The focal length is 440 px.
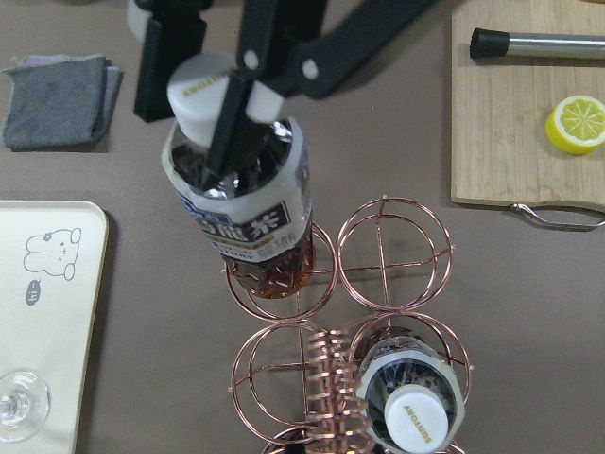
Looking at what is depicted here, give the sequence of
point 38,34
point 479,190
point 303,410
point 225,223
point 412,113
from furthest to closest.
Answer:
point 38,34, point 412,113, point 479,190, point 303,410, point 225,223

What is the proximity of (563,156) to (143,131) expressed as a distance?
473mm

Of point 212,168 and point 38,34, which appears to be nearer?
point 212,168

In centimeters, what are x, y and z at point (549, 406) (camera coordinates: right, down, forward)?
(23.1, 16.6, 41.0)

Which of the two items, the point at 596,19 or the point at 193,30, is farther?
the point at 596,19

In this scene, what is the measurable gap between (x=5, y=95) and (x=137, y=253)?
0.941 ft

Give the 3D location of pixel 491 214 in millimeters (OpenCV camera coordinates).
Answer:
(199, -16, 465)

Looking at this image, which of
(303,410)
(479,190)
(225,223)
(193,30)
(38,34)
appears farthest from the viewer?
(38,34)

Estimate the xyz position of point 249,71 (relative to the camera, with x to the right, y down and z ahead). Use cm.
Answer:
(-1.6, -4.6, 12.8)

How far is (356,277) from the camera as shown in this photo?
45.7cm

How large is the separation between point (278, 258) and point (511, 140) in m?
0.35

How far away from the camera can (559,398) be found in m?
0.41

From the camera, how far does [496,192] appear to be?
46.0 centimetres

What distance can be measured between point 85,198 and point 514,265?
47.6 cm

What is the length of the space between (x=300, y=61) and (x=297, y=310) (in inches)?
14.09

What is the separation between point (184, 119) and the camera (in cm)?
15.1

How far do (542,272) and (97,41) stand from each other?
0.60 metres

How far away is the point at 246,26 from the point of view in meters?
0.12

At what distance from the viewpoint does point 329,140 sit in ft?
1.65

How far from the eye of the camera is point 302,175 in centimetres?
20.0

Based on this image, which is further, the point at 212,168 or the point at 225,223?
the point at 225,223

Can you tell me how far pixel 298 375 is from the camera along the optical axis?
0.44m

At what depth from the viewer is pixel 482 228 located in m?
0.46
